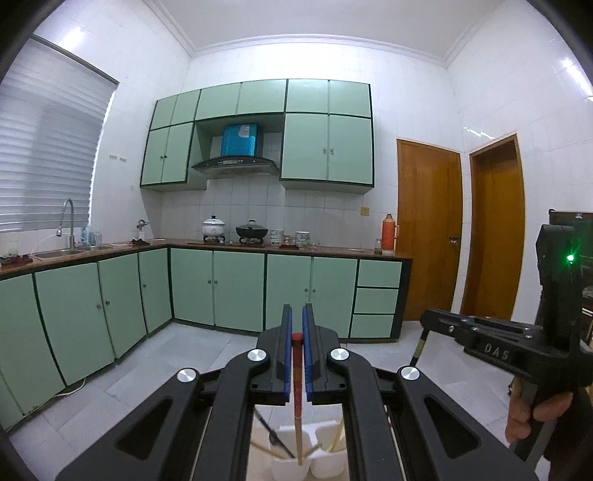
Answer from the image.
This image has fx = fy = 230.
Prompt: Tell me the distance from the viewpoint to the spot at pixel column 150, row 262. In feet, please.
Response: 5.2 feet

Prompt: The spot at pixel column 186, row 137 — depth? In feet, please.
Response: 6.0 feet

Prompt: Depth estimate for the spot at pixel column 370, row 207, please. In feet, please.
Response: 7.2 feet

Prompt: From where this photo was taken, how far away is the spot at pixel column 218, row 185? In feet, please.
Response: 7.5 feet

